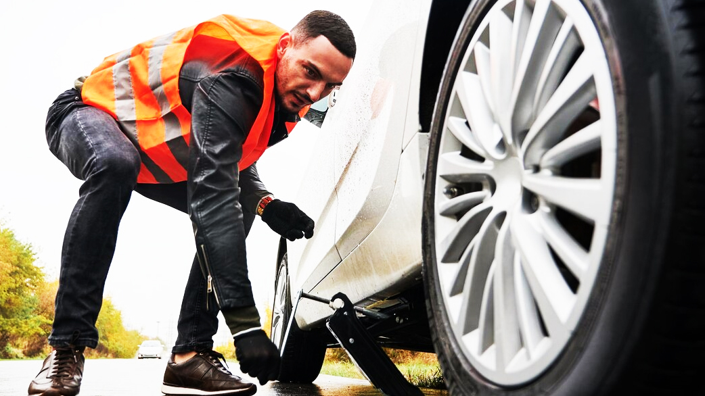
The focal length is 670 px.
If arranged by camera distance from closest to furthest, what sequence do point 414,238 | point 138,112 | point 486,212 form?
point 486,212
point 414,238
point 138,112

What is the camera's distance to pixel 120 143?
2.34 metres

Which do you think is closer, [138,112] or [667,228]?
[667,228]

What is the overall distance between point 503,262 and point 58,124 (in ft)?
6.75

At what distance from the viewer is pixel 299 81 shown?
2290 mm

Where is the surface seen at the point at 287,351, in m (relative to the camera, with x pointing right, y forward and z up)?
(-0.38, 3.95, -0.90)

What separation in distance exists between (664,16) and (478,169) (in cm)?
47

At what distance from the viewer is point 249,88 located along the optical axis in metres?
2.22

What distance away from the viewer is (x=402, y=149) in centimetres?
173

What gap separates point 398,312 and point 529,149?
3.94 ft

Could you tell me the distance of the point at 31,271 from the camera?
1417 inches

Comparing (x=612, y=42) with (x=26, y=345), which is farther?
(x=26, y=345)

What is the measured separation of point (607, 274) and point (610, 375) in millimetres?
133

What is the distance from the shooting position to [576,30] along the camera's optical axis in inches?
41.1

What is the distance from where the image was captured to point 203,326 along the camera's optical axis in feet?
9.03

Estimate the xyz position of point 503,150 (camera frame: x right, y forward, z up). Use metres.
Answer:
(0.28, 1.25, 0.09)

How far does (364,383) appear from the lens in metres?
4.64

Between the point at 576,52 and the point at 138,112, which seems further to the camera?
the point at 138,112

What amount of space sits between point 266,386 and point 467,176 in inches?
102

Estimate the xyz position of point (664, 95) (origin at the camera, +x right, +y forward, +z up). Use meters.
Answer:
(0.40, 0.86, 0.13)

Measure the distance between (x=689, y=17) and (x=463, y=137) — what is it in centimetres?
54

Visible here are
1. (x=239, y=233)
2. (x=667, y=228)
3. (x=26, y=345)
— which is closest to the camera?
(x=667, y=228)

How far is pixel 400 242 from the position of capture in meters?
1.72
